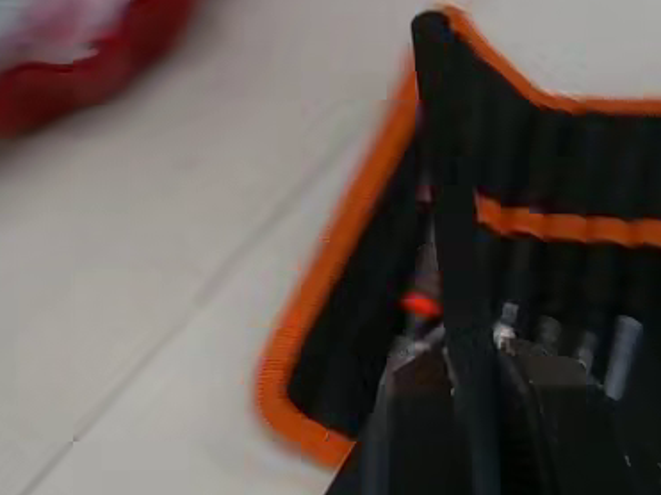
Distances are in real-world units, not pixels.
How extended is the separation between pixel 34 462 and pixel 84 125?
19.0 cm

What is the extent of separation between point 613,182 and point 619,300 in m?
0.050

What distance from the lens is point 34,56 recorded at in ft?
1.106

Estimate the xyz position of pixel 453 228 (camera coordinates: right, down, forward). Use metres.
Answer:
(0.019, -0.003, 0.107)

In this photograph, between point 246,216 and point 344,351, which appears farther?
point 246,216

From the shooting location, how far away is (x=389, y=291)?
0.245 m

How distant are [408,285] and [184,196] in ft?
0.399

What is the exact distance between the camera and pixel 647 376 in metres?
0.199

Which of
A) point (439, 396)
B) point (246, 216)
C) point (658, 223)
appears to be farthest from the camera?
point (246, 216)

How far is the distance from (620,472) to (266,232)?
0.231 m

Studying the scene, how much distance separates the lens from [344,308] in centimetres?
24.6

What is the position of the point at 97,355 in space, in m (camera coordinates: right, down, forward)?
(-0.087, 0.041, 0.273)

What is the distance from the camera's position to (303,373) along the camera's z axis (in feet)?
0.768

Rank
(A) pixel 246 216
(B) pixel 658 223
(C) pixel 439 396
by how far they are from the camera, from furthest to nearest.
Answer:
(A) pixel 246 216 > (B) pixel 658 223 > (C) pixel 439 396

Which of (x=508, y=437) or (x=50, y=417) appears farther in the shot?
(x=50, y=417)

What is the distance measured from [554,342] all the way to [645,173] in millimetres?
75

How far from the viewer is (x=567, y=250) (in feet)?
0.767

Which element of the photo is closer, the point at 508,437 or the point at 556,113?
the point at 508,437

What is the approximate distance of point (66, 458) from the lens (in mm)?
246

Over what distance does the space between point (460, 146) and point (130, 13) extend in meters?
0.277

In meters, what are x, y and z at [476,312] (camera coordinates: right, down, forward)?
(0.021, 0.009, 0.097)

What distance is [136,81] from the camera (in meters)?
0.390

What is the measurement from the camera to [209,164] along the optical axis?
326 mm
